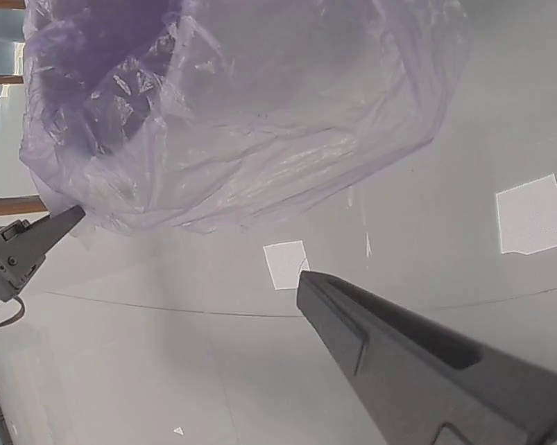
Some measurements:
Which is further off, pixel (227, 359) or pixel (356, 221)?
Pixel (227, 359) sits farther back.
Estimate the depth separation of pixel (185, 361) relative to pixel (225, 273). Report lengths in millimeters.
Looks like 98 millimetres.
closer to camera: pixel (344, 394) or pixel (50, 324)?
Pixel (344, 394) is closer to the camera.
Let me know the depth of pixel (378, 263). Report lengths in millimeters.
I'd say 368 millimetres.
